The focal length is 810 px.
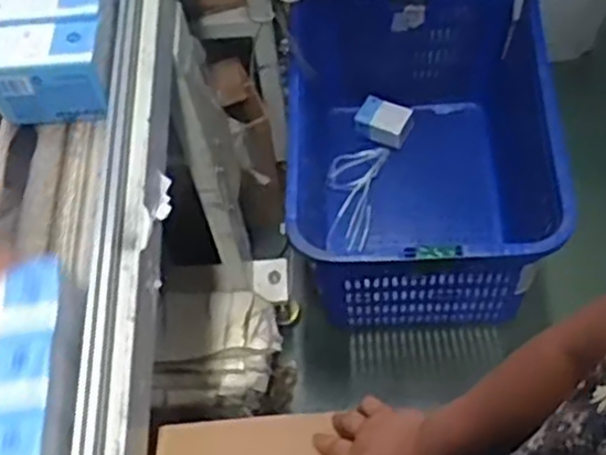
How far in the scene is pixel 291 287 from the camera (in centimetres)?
173.8

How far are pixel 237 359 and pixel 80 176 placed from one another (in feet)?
2.253

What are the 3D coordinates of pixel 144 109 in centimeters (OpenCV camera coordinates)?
(-16.9, -12.5, 87.2)

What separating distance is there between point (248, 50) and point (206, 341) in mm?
565

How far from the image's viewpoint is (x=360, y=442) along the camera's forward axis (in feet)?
2.489

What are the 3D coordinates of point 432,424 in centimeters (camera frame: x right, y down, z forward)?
(10.7, 16.3, 66.1)

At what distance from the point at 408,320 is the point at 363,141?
20.67 inches

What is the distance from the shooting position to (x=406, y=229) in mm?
1900

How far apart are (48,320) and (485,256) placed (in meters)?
0.904

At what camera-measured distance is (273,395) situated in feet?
5.292

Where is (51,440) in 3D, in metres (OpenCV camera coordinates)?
(-0.194, 0.164, 0.634)

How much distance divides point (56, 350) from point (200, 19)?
97.8 cm

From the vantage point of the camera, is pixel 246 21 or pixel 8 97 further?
pixel 246 21

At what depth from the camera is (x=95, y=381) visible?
27.65 inches

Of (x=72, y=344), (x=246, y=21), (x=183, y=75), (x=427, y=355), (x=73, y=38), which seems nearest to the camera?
(x=72, y=344)

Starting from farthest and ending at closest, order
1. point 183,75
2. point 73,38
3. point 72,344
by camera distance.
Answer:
point 183,75, point 73,38, point 72,344

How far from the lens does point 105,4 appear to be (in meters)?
0.888

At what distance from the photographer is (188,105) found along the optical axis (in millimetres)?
1189

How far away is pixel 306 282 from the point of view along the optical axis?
5.731 ft

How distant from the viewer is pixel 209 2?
1479 mm

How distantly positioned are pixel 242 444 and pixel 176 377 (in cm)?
67.2

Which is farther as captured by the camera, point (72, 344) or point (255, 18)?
point (255, 18)

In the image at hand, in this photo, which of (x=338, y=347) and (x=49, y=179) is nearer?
(x=49, y=179)
